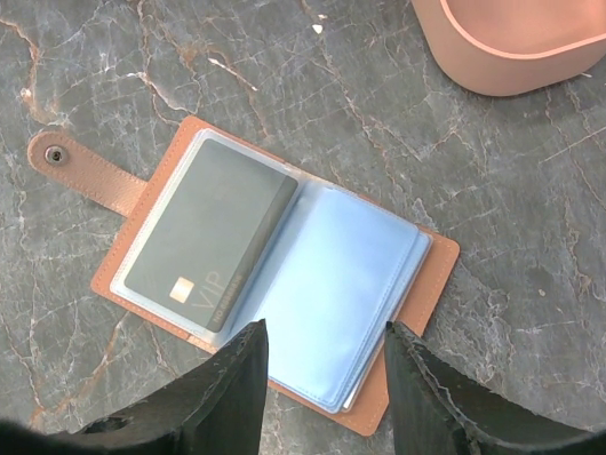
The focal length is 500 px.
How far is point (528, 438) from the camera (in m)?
0.065
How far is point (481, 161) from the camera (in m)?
0.257
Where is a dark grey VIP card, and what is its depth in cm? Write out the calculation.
Position in the image: (189, 271)
Endpoints: (166, 307), (247, 157)
Size in pixels = √((247 - 166)² + (307 - 157)²) = 170 px
Real size ≈ 8.4 cm
Distance = focal length · real size / size in pixels = 500 · 8.4 / 170 = 24.7 cm
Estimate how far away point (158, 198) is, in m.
0.252
